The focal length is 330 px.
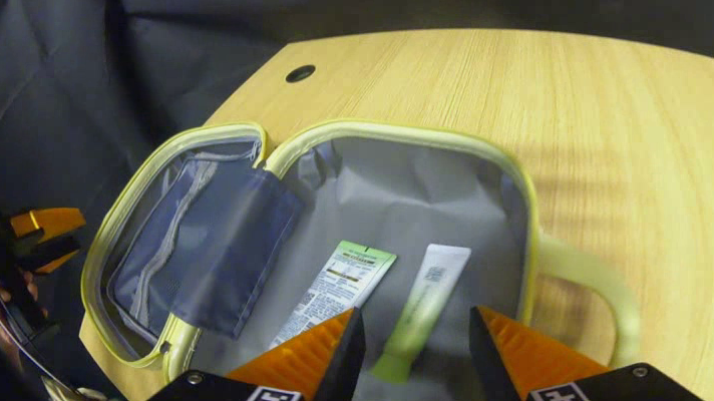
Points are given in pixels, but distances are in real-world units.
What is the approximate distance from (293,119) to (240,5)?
0.330m

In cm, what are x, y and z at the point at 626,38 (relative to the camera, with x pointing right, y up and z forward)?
(37.3, 25.9, 27.8)

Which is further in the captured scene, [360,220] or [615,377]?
[360,220]

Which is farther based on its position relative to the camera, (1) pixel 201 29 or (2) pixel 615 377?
(1) pixel 201 29

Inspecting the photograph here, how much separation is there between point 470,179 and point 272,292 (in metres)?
0.188

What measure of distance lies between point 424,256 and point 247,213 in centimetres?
14.1

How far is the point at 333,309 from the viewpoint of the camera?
8.99 inches

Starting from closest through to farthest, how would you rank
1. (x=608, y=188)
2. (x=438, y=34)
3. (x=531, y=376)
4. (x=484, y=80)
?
1. (x=531, y=376)
2. (x=608, y=188)
3. (x=484, y=80)
4. (x=438, y=34)

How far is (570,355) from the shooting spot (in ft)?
0.269

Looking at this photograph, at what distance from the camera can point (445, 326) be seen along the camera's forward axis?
7.91 inches

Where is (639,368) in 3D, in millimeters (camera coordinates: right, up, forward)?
(79, -62, 54)

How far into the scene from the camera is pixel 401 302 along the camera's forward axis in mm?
222

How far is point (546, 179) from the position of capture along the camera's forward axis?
0.247 m

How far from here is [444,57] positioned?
0.396 metres

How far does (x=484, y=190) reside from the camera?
231mm

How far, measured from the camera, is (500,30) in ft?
1.260

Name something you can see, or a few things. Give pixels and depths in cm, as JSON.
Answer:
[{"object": "open suitcase", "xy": [408, 195], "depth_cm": 27.2}]

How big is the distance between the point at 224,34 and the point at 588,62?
68.8 cm
